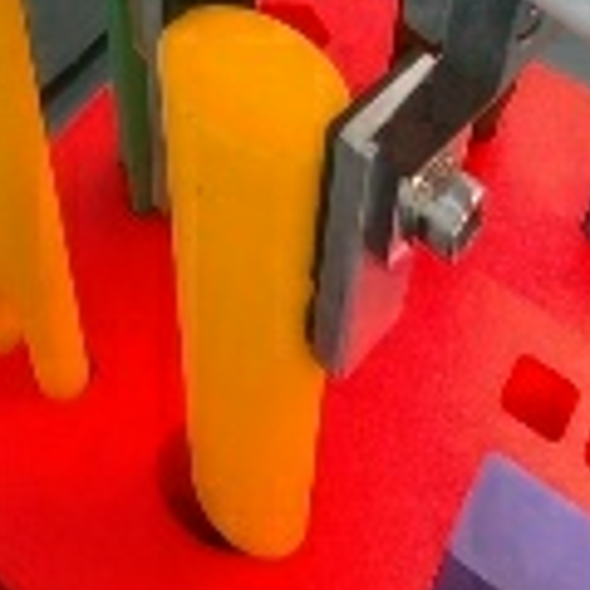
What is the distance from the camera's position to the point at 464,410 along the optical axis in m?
0.22

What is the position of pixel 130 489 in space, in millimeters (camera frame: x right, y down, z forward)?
(-44, 39, 200)

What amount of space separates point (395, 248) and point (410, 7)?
14.4cm

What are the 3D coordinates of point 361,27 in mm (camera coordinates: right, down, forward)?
(25, -77, 311)

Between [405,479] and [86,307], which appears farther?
[86,307]

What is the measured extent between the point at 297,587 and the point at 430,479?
4.4 centimetres

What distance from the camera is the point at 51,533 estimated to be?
0.628 ft

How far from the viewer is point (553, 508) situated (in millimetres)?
148

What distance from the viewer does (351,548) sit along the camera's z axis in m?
0.20

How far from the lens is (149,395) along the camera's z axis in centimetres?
21.7

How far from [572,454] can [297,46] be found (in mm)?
131

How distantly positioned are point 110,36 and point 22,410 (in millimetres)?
84

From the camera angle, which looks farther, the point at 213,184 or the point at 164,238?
the point at 164,238

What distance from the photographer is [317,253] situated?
130 mm

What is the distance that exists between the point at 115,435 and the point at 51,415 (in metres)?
0.02

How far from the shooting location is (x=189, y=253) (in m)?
0.14

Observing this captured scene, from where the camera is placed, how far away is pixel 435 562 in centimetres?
19.6

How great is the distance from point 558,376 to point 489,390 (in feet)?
0.07

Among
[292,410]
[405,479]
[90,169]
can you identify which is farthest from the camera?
[90,169]

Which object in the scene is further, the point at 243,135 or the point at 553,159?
the point at 553,159

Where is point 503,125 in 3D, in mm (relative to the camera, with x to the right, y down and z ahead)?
(73, -44, 285)

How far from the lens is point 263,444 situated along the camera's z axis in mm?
157

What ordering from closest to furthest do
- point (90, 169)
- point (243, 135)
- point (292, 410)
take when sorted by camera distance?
point (243, 135) < point (292, 410) < point (90, 169)
